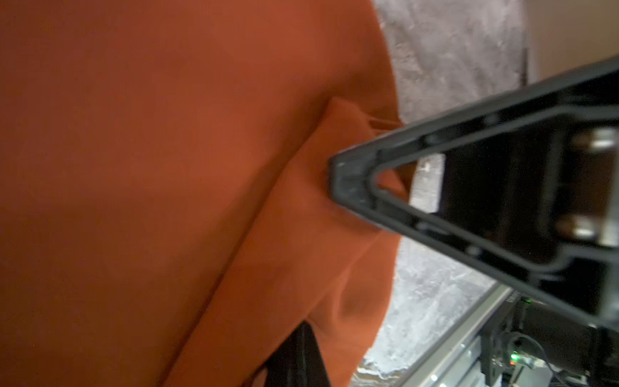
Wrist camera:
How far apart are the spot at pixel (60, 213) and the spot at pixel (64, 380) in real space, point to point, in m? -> 0.047 m
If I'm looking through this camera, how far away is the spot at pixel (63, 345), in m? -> 0.066 m
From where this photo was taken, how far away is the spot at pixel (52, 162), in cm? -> 6.1 cm
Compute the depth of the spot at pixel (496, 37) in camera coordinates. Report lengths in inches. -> 9.9 in
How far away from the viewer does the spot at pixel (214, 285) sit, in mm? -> 91 mm
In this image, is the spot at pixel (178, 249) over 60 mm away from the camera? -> Yes
